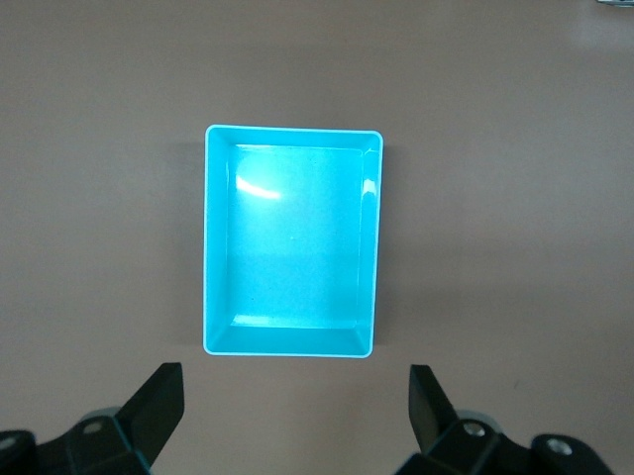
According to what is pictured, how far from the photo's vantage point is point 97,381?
0.64 m

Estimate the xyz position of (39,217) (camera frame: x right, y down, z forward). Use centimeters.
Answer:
(-45.3, -4.0, 61.4)

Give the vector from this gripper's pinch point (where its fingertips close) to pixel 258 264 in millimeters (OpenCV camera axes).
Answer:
(-92, -24, 472)

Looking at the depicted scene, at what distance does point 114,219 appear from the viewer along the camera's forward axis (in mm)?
619

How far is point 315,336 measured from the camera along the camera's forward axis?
2.021 feet

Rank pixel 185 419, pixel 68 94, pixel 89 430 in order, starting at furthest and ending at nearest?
1. pixel 185 419
2. pixel 68 94
3. pixel 89 430

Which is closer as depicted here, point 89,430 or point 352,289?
point 89,430

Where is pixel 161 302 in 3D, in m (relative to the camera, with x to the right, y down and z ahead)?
(-0.262, 0.101, 0.635)

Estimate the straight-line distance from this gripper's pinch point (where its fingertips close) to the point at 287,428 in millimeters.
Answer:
565

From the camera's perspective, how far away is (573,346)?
0.67 metres

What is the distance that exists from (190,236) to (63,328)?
0.26m

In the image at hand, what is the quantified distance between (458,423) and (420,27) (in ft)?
2.14

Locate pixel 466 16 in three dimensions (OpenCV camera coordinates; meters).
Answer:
(0.236, -0.364, 0.614)

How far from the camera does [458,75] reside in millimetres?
622

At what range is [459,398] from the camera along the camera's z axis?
671 millimetres

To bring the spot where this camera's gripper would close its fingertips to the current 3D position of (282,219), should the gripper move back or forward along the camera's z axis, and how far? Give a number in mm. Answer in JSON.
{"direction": "forward", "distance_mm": 467}

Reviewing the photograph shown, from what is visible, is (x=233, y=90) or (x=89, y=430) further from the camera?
(x=233, y=90)

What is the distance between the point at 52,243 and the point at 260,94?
0.41 m

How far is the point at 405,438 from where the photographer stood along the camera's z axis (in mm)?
673

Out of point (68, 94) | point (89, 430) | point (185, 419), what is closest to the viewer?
point (89, 430)

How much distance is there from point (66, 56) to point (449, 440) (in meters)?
0.74

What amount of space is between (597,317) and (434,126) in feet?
1.45

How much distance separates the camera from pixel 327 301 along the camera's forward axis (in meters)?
0.65

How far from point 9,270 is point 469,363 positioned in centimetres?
78.4

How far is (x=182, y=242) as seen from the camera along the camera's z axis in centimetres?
62.8

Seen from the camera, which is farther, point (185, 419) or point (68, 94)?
point (185, 419)

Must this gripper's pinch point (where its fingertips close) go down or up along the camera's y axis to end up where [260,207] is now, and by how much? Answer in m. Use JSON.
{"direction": "up", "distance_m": 0.119}
